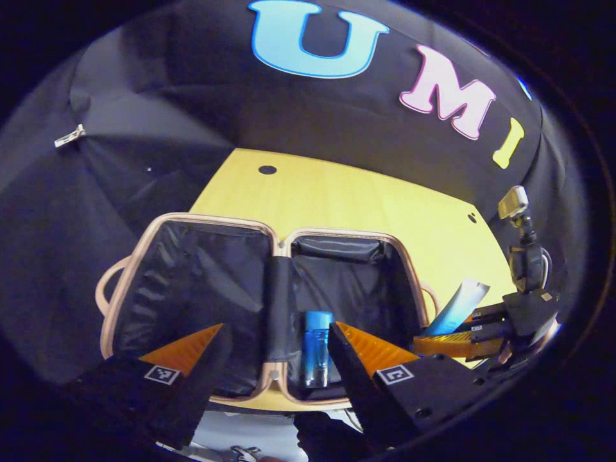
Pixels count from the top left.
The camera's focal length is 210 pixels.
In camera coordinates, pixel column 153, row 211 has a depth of 55 centimetres.
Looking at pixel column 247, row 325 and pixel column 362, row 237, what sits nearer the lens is pixel column 247, row 325.
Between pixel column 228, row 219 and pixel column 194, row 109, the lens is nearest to pixel column 228, row 219.
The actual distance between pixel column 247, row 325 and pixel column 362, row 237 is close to 26 centimetres.
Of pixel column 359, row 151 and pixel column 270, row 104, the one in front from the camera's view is pixel column 270, row 104.
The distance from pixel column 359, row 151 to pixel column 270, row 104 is 33 centimetres.
